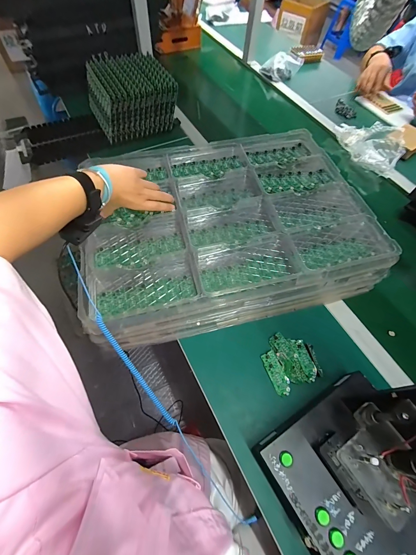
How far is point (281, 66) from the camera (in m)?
0.958
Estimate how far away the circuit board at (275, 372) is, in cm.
44.0
